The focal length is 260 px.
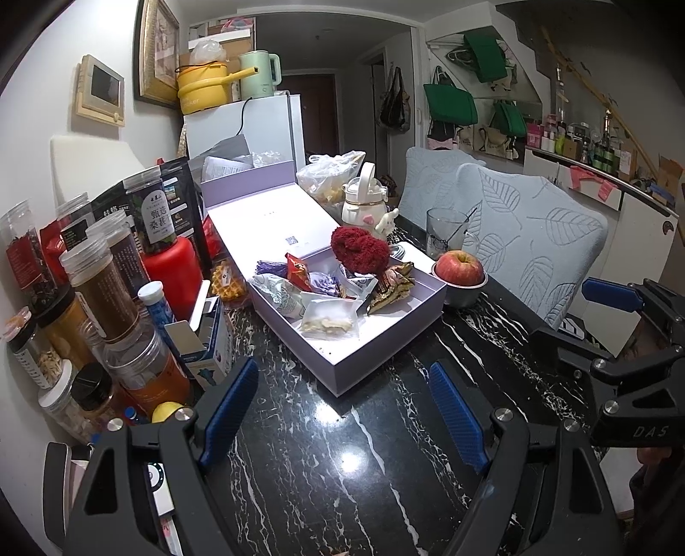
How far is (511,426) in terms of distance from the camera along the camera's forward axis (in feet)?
0.212

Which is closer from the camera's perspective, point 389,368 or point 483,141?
point 389,368

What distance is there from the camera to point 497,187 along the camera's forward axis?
21.94 inches

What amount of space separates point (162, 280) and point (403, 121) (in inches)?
90.93

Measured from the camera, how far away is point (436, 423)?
0.829ft

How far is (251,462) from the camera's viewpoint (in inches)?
8.77

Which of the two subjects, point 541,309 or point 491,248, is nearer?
point 541,309

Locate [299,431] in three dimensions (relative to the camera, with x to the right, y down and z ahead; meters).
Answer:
(-0.045, 0.156, 0.256)

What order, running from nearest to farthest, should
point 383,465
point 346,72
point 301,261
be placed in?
point 383,465 < point 301,261 < point 346,72

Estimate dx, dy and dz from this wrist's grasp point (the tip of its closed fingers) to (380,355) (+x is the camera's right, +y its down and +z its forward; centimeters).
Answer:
(4.9, 4.8, 18.8)

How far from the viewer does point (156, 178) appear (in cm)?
26.2

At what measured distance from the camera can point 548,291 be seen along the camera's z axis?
0.435m

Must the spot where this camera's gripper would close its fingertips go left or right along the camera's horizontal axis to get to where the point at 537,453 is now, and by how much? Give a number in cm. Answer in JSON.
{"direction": "right", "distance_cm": 6.5}

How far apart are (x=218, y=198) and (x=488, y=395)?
1.934ft

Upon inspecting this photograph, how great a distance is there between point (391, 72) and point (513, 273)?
93.62 inches

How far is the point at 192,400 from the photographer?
282 mm

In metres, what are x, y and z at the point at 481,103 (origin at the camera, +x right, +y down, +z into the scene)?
(1.290, -1.708, 1.707)

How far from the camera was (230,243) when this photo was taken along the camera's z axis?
1.444 ft

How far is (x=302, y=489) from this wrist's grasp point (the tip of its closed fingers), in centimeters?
17.8

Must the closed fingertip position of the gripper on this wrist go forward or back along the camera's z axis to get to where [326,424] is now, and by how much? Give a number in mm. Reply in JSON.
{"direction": "forward", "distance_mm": 133}

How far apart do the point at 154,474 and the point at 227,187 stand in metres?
0.522

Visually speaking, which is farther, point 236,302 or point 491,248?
point 491,248

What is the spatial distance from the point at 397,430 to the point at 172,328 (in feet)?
0.871

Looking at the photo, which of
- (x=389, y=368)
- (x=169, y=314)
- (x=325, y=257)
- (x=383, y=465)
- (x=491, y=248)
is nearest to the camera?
(x=383, y=465)

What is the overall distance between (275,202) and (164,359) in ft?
1.294

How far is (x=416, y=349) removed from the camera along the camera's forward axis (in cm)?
34.7

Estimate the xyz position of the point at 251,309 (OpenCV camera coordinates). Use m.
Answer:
(-0.156, 0.036, 0.438)
